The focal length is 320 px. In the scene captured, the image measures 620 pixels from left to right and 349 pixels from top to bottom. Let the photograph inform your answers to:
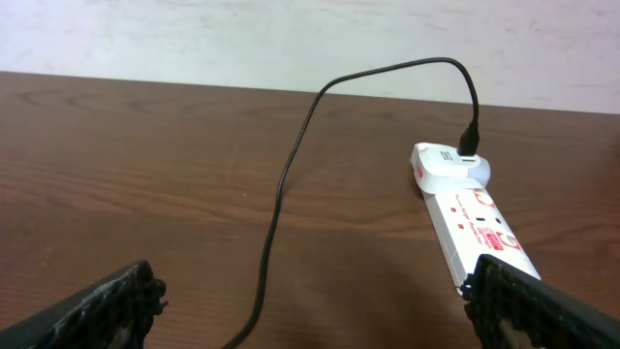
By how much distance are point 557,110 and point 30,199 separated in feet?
2.720

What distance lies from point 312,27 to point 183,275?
1.480 feet

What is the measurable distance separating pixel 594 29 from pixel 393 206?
1.638 ft

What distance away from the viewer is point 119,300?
0.239 feet

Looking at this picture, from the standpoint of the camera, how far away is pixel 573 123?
1.697ft

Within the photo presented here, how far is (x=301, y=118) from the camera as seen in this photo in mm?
489

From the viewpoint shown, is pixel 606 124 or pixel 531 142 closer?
pixel 531 142

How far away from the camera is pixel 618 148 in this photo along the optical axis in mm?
459

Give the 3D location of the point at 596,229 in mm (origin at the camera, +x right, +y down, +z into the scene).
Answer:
(297, 58, 320)

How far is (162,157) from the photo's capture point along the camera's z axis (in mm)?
398

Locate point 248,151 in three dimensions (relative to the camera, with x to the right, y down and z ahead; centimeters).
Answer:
(-7.6, -2.7, 41.2)

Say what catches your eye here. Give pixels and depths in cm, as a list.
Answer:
- white block (450,163): 31.2 cm

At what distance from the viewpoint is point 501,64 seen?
554mm

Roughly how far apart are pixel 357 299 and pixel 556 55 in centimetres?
57.5

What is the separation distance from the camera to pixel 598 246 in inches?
11.79

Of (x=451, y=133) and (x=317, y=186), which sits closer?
(x=317, y=186)

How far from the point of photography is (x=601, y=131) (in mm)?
499

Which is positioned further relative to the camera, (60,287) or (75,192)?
(75,192)
